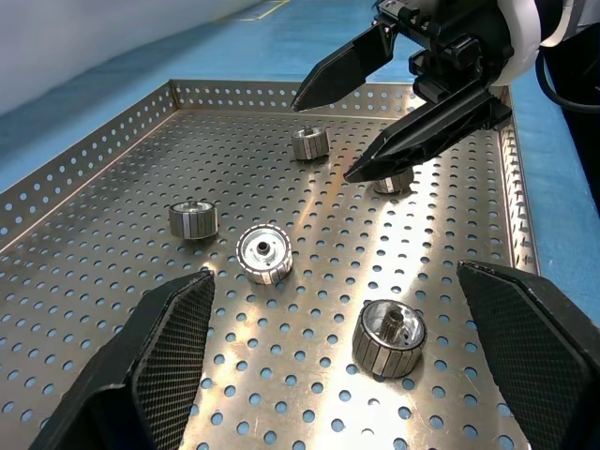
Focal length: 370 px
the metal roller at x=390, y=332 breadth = 0.03 m.
